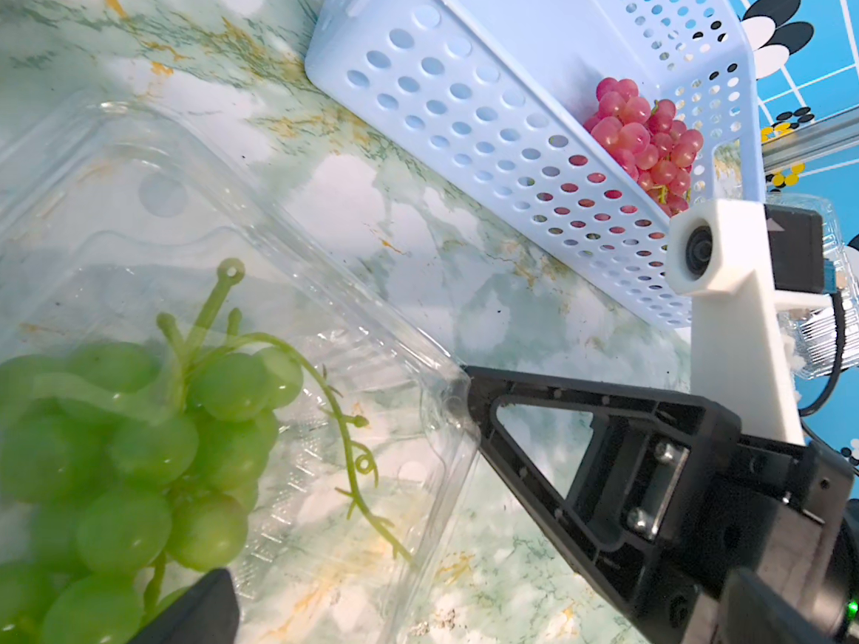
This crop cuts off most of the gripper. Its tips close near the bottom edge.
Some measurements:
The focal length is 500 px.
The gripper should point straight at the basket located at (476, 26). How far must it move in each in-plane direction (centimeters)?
0.3 right, 9.4 up
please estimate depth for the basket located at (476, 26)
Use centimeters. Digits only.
16.5
